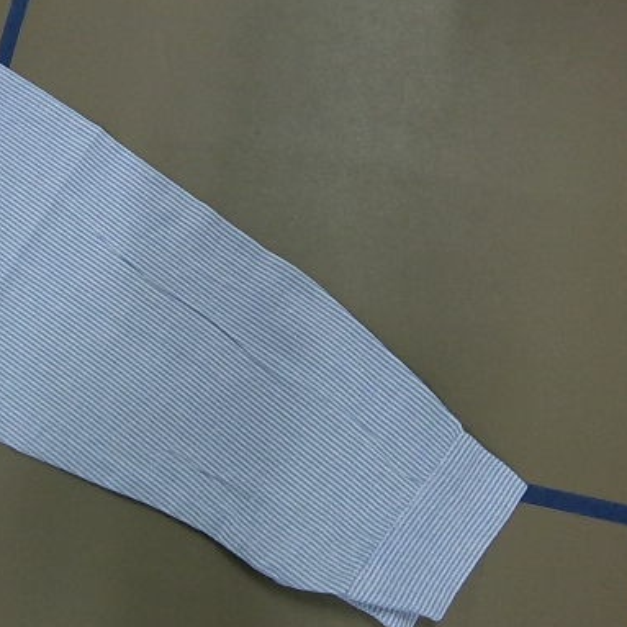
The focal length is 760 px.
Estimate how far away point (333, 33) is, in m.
0.431
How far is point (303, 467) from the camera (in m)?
0.395
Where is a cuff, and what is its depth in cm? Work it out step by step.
Pixel: (434, 544)
Endpoints: (382, 619), (498, 460)
Size in pixels = sqrt((498 - 382)^2 + (619 - 460)^2) = 197 px
Real size: about 10.0 cm
Distance from the camera = focal length * real size / size in pixels = 760 * 10.0 / 197 = 38.6 cm
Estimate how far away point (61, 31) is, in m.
0.440
